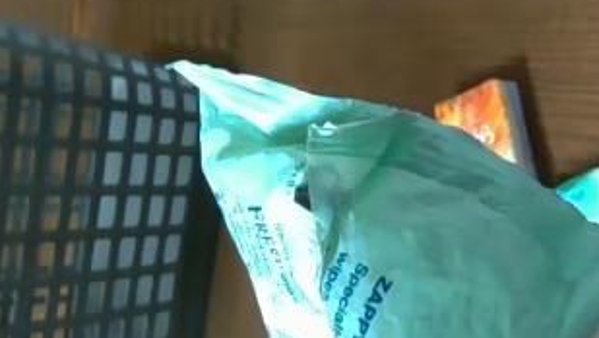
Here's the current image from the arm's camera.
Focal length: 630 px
Comparing point <462, 43> with point <504, 109>, the nearer to the camera is point <504, 109>.
From the viewpoint of this photo, point <210, 63> is 66.2 centimeters away.
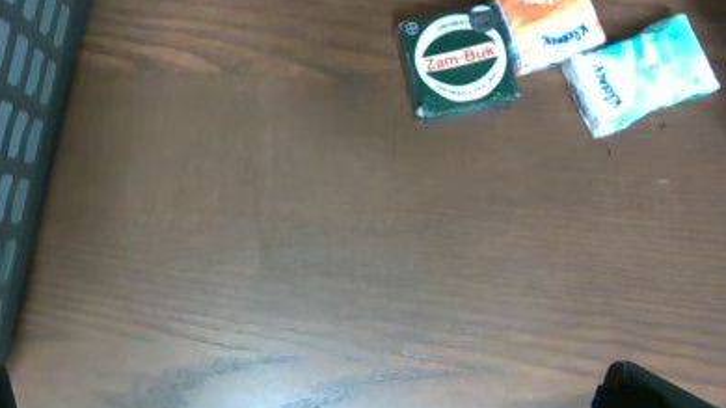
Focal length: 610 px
From the viewpoint of this photo, point <259, 166> is 39.1 centimeters away.
